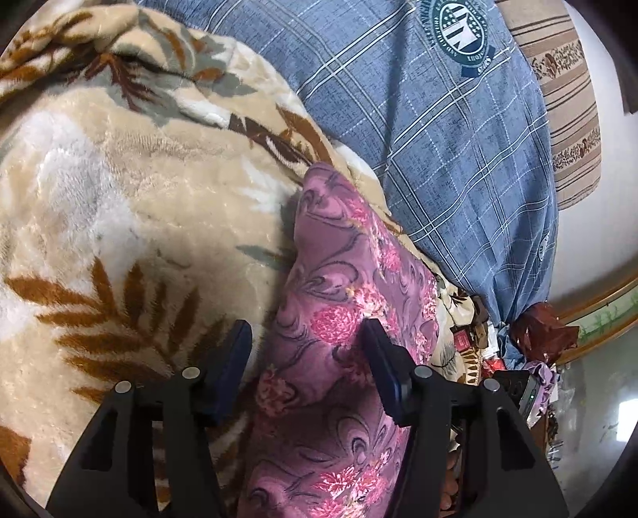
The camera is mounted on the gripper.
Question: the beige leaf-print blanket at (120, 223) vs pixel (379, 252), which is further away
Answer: Pixel (379, 252)

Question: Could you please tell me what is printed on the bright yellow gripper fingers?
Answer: The gripper fingers are actually black, not bright yellow.

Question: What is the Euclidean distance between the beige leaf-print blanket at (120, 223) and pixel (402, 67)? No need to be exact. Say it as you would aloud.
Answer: Thirteen inches

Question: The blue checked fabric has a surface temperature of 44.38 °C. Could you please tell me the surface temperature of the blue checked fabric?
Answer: 44.38 °C

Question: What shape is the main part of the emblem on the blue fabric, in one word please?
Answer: Circular

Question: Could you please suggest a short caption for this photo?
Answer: Gripper over assorted patterned fabrics

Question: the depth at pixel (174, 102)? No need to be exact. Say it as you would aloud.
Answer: Five inches

